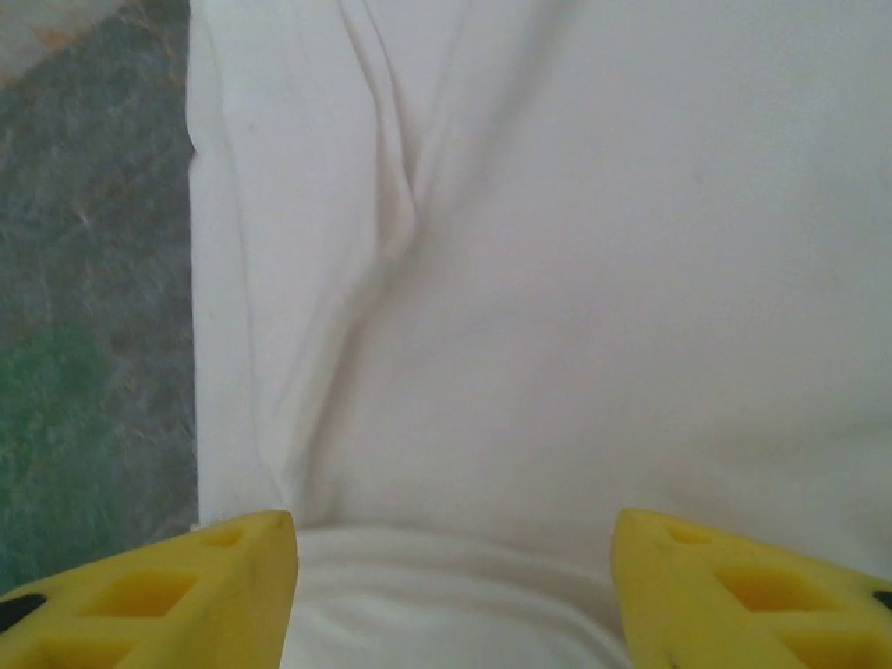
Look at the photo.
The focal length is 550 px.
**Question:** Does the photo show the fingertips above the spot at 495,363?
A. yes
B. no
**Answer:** B. no

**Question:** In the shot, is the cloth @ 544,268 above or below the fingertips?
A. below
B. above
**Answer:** B. above

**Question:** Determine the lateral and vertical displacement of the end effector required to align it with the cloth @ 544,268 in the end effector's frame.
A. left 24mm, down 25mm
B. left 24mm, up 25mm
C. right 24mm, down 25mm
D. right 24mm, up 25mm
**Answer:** D. right 24mm, up 25mm

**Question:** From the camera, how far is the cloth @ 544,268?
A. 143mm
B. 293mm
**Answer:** A. 143mm

